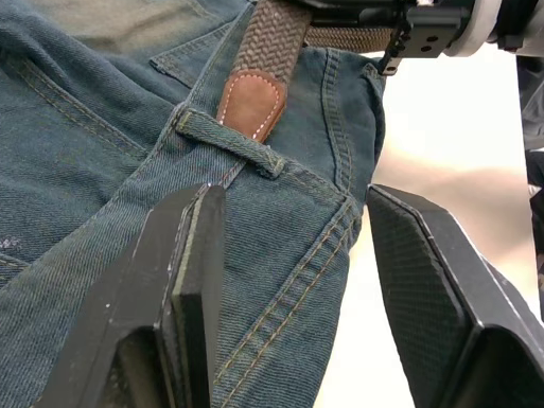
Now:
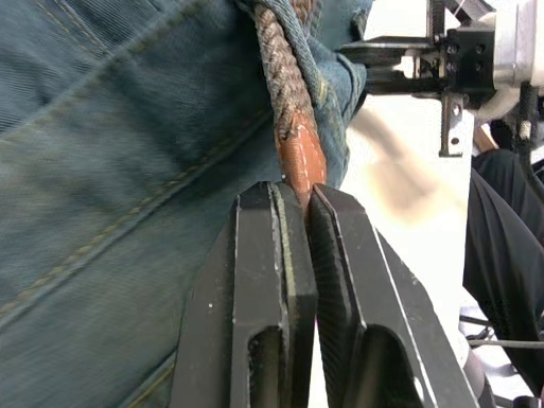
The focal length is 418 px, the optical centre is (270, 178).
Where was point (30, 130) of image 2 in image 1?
[95, 226]
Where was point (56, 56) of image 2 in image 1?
[108, 166]
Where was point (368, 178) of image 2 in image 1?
hidden
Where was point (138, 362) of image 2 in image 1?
hidden
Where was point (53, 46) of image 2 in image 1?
[105, 159]
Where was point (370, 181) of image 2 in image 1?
hidden
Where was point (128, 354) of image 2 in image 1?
hidden
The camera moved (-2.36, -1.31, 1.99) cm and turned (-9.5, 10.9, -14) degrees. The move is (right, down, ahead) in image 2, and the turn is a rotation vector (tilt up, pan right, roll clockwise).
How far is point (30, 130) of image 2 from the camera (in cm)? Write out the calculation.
Match in image 1: (95, 226)
Lens distortion: small
Corrected for the turn = (95, 226) rotated by (9.5, -10.9, 14) degrees = (-7, 99)
Parallax in x = -7 - 30 = -37 px
Pixels from centre = -7 - 270 = -277 px
Depth = (focal length × move right - pixels from centre × move ahead) / parallax = (418 × (-2.36) - (-277) × 1.99) / (-37) = (-986.48 - (-551.23)) / (-37) = -435.25 / (-37) = 11.8 cm
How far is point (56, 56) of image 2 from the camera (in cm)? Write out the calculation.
Match in image 1: (108, 166)
Lens distortion: small
Corrected for the turn = (108, 166) rotated by (9.5, -10.9, 14) degrees = (20, 36)
Parallax in x = 20 - 56 = -36 px
Pixels from centre = 20 - 270 = -250 px
Depth = (focal length × move right - pixels from centre × move ahead) / parallax = (418 × (-2.36) - (-250) × 1.99) / (-36) = (-986.48 - (-497.5)) / (-36) = -488.98 / (-36) = 13.6 cm
